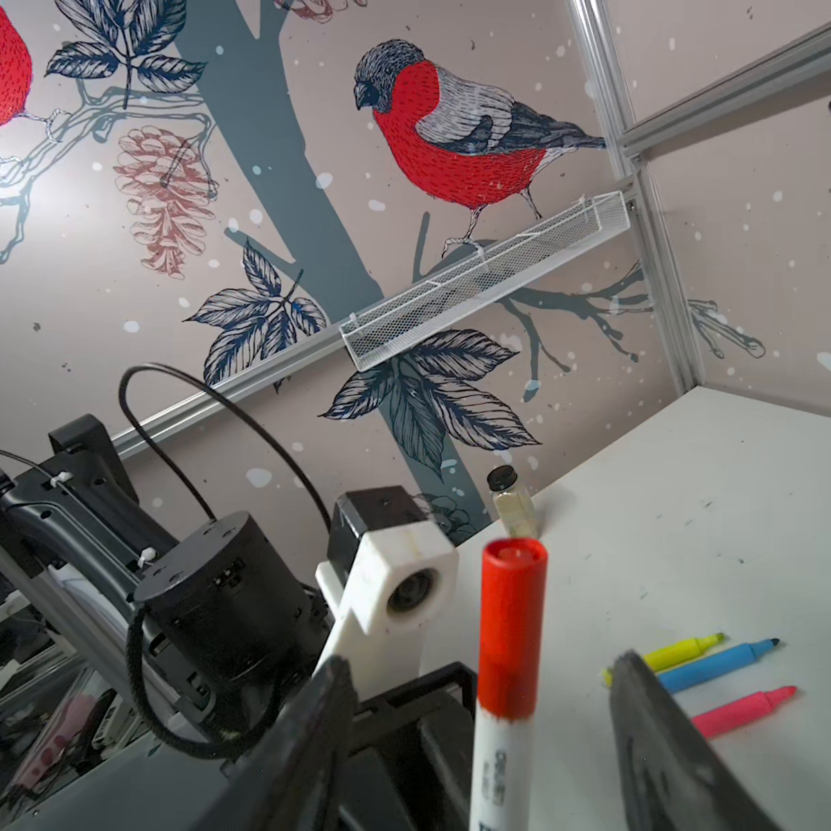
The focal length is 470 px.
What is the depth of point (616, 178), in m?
0.79
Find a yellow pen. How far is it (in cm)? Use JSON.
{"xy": [685, 650], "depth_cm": 43.7}
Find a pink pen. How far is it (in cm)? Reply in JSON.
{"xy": [722, 719], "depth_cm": 37.9}
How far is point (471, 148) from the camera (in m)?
0.71
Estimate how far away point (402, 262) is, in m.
0.71
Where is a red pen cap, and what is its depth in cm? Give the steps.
Pixel: (514, 558)
Edge pixels: (480, 626), (541, 630)
Size in the image = √((541 − 480)² + (630 − 626)²) = 61 px
True size ≈ 1.4 cm
Depth = focal length × true size ÷ size in the image = 470 × 1.4 ÷ 61 = 10.8 cm
